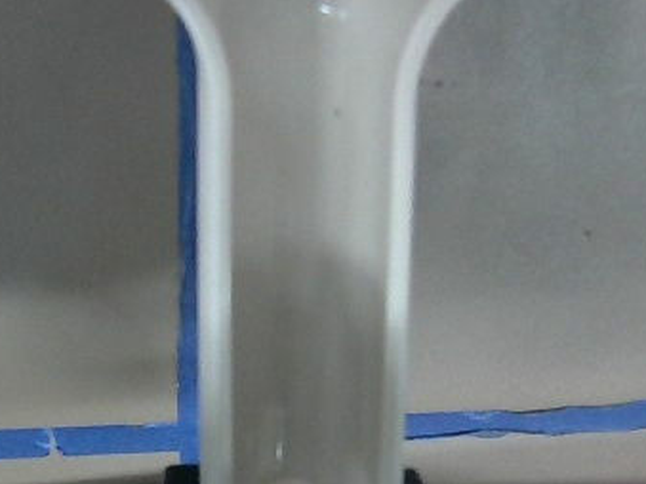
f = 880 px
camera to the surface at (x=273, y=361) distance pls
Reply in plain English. The distance between the camera and the surface at (x=273, y=361) comes out to 14.3 cm.
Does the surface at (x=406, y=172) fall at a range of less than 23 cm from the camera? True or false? true
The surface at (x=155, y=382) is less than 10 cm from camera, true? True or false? false
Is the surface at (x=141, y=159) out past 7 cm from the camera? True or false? true
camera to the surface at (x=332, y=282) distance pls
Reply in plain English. The surface at (x=332, y=282) sits 14.3 cm from the camera.
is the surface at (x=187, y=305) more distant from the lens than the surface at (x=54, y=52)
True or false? true
